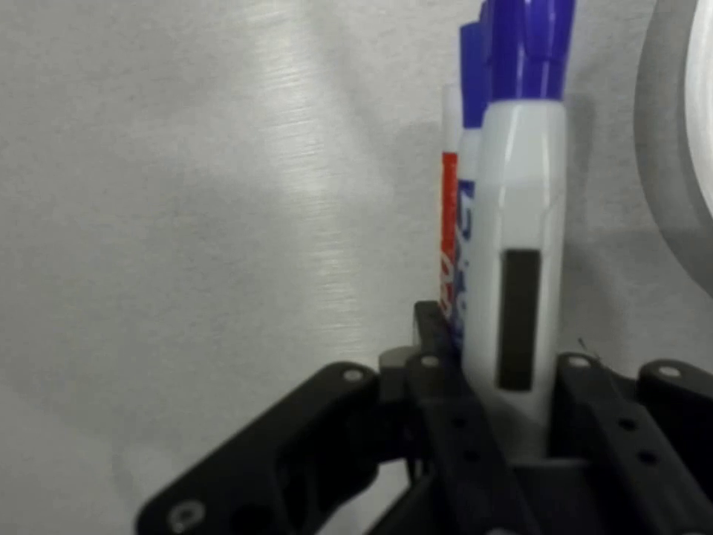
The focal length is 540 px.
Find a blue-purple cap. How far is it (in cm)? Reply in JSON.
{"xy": [531, 23], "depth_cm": 10.5}
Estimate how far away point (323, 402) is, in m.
0.11
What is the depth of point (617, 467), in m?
0.09
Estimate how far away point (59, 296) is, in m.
0.30
